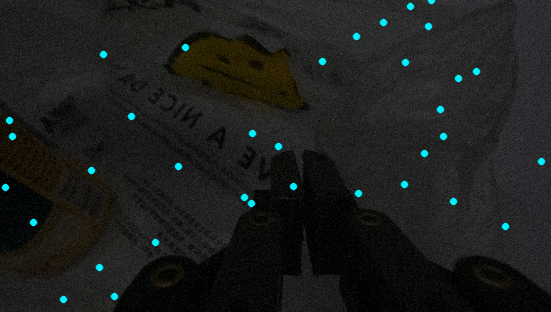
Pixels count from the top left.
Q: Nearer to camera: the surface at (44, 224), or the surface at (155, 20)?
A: the surface at (44, 224)
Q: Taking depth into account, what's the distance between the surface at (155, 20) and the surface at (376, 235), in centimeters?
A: approx. 20.5 cm
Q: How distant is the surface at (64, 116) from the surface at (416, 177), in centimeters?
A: approx. 23.9 cm
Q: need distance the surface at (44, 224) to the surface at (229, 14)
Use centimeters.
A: approx. 15.8 cm
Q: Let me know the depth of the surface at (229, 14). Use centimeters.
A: approx. 19.0 cm
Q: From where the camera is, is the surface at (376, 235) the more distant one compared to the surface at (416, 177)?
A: no
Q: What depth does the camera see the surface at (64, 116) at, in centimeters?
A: approx. 20.5 cm
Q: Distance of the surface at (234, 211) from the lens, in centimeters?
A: approx. 15.0 cm
